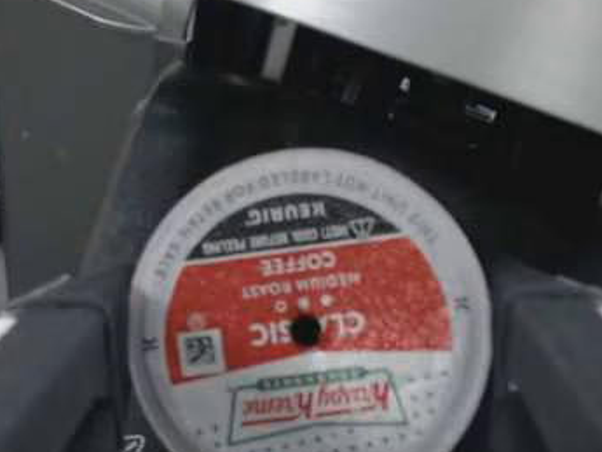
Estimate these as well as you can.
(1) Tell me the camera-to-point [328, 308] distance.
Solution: About 116 millimetres.
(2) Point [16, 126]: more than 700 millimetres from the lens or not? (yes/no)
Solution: No.
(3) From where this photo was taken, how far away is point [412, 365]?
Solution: About 116 millimetres.
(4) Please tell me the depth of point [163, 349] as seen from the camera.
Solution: About 117 millimetres.
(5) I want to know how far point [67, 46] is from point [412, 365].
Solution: About 173 millimetres.
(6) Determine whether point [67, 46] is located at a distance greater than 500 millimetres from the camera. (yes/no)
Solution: No.
